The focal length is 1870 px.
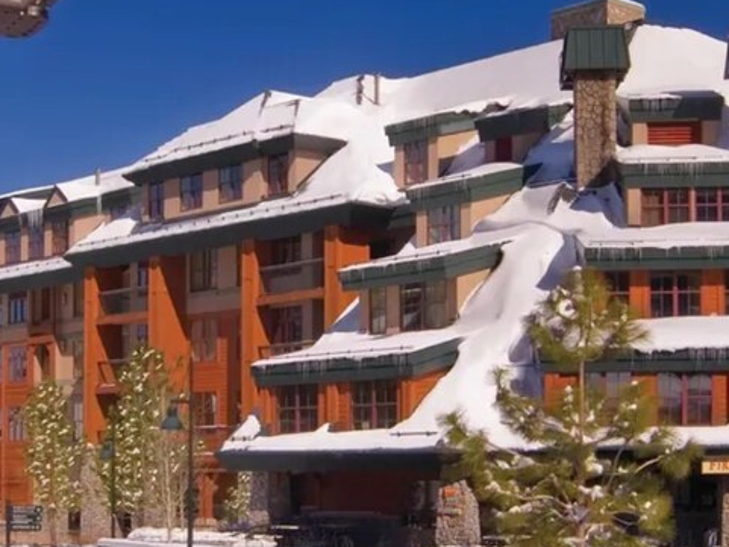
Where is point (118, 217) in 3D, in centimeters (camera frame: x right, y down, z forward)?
(-1012, -230, 7673)

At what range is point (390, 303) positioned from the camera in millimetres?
56697

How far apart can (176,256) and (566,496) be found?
4248 centimetres

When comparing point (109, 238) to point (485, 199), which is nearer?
point (485, 199)

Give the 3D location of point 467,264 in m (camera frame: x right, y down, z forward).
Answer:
(2.94, -0.27, 54.12)

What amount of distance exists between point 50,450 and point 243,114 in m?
14.9

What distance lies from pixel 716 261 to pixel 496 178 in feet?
28.0

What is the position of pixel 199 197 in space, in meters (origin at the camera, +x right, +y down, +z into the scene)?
(-6.15, -2.82, 69.50)

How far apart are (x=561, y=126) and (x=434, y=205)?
489 cm

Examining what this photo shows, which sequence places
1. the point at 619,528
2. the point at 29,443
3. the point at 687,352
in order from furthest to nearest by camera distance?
the point at 29,443, the point at 687,352, the point at 619,528

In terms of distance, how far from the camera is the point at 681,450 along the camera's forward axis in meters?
30.3

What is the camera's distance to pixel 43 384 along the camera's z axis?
7431cm

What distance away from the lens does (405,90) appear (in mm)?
74130

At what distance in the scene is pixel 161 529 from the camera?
5798 centimetres

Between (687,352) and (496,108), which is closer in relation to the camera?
(687,352)

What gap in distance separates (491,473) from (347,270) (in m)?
28.8

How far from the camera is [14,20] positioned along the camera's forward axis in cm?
1799

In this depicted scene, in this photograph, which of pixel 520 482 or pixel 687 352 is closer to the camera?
pixel 520 482

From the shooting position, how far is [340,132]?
67486 millimetres

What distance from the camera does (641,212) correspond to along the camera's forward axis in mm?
53147

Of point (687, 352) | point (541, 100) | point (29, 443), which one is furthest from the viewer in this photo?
point (29, 443)

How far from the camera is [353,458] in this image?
5200 centimetres

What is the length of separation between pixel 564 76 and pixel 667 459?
29080mm
